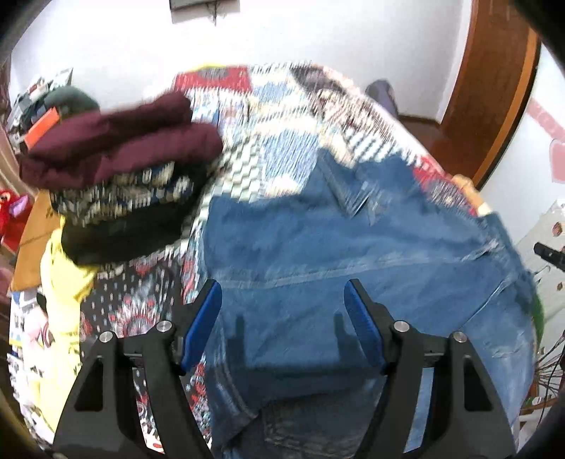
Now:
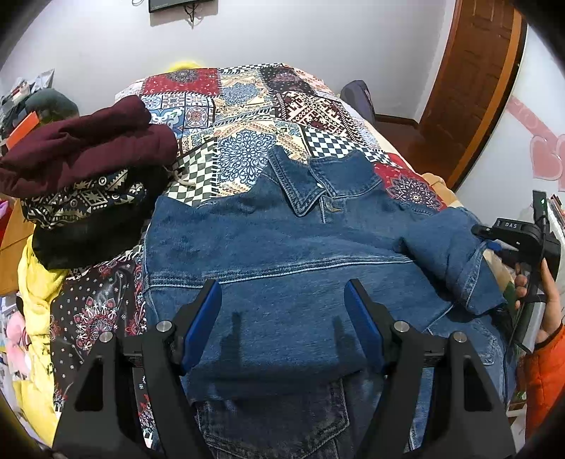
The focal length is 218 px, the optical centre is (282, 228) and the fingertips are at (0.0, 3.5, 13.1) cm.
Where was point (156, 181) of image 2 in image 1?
[199, 177]
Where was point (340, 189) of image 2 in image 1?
[384, 190]
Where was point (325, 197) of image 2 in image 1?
[372, 198]
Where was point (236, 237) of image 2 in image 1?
[295, 236]
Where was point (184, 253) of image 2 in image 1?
[246, 251]
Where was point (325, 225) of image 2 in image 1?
[374, 225]
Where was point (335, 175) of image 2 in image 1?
[379, 177]
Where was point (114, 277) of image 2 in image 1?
[154, 275]
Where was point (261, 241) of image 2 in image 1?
[320, 239]
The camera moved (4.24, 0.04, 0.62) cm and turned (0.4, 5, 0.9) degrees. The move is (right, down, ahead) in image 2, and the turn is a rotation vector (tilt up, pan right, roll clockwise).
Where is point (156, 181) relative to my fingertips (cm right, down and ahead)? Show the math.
Same point in image 1: (199, 177)
Lens distortion: too large to triangulate
Depth: about 28.3 cm
Right of the camera: about -19.1 cm
Down from the camera: about -7.1 cm
From the fingertips = (right, down, depth) - fingertips = (-19.1, -7.1, 28.3) - (0.0, 3.5, 13.1) = (-19.1, -10.6, 15.2) cm
Is that point where the fingertips would close? no
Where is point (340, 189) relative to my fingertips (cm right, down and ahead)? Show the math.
Same point in image 1: (384, 190)
Lens distortion: too large to triangulate
Depth: about 31.0 cm
Right of the camera: about 8.5 cm
Down from the camera: about -5.7 cm
From the fingertips = (right, down, depth) - fingertips = (8.5, -5.7, 31.0) - (0.0, 3.5, 13.1) = (8.5, -9.2, 17.9) cm
Is that point where the fingertips would close? no
